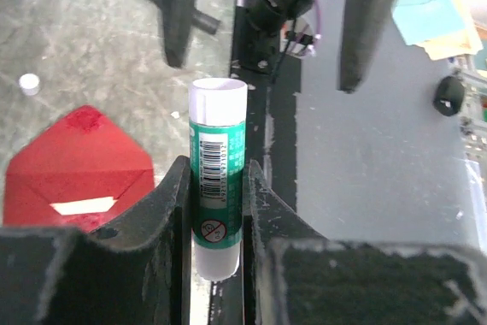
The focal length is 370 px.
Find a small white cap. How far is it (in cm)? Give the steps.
Position in the image: (217, 94)
Opposite edges: (189, 102), (246, 102)
Size in the image = 246 - 189 = 57 px
Actual size ~ 1.8 cm
Distance from the camera = focal length * actual size / size in the image = 370 * 1.8 / 57 = 11.7 cm
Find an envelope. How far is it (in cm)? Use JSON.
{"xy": [79, 174], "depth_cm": 43.8}
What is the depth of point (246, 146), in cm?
54.0
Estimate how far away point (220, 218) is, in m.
0.09
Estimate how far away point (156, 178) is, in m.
0.48
